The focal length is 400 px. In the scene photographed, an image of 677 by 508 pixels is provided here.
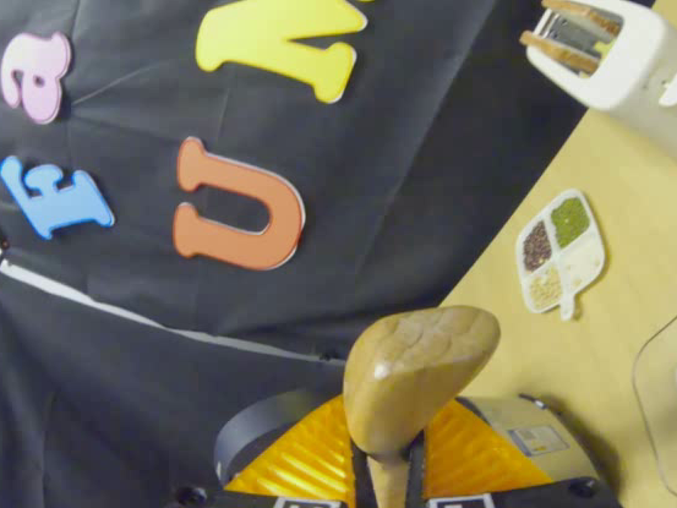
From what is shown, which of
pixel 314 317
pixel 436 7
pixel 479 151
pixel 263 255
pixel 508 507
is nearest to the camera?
pixel 508 507

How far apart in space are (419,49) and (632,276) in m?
0.512

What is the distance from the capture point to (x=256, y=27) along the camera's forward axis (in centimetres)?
57.1

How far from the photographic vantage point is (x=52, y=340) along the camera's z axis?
0.908m

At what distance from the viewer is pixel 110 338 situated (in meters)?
0.972

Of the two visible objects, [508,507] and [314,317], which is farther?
[314,317]

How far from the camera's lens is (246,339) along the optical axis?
3.470 feet

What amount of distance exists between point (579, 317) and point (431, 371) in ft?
1.541

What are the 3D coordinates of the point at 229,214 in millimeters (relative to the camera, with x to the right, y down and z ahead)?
(-236, -93, 826)

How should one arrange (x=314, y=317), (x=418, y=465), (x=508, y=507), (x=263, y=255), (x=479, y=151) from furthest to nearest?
(x=314, y=317) > (x=263, y=255) > (x=479, y=151) > (x=418, y=465) > (x=508, y=507)

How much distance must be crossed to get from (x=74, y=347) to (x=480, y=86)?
4.081ft

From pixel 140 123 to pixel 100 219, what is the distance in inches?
12.81

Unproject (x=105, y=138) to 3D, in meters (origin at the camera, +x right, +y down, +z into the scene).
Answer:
(-0.518, -0.273, 0.720)

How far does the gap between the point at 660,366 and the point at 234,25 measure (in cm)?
83.7

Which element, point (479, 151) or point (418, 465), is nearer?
point (418, 465)

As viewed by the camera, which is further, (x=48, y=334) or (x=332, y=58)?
(x=48, y=334)

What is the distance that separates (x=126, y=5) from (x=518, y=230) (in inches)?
35.20

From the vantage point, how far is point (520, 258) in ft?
1.943

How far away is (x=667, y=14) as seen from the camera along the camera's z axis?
290 mm

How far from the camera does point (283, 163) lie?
73.9cm

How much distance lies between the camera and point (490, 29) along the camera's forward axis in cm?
51.5

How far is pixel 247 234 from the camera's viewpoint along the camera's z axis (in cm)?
85.0

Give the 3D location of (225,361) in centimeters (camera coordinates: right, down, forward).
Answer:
(-31.3, 33.7, 102.0)
